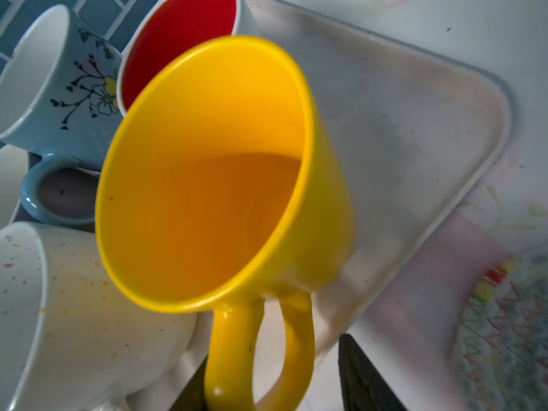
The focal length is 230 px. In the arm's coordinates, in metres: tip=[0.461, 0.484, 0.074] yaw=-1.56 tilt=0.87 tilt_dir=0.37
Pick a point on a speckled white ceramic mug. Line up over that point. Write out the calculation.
Speckled white ceramic mug: pixel (53, 344)
Where the gripper would land: (279, 347)
Gap right in the image ≈ -0.077 m
Gap up in the image ≈ 0.002 m
Image right, in the arm's axes = (cos(yaw), sin(yaw)) = (cos(-1.56), sin(-1.56)) = (0.011, -1.000)
Image up, in the arm's axes = (-sin(yaw), cos(yaw)) = (1.000, 0.011)
Move = gap right × image right + gap up × image up = -0.077 × (0.011, -1.000) + 0.002 × (1.000, 0.011) = (0.001, 0.077) m
New position = tip + move = (0.461, 0.484) + (0.001, 0.077) = (0.462, 0.561) m
Length of the move = √(0.001² + 0.077²) = 0.077 m
Lined up already (within 0.02 m)? 0.077 ≥ 0.02, so no
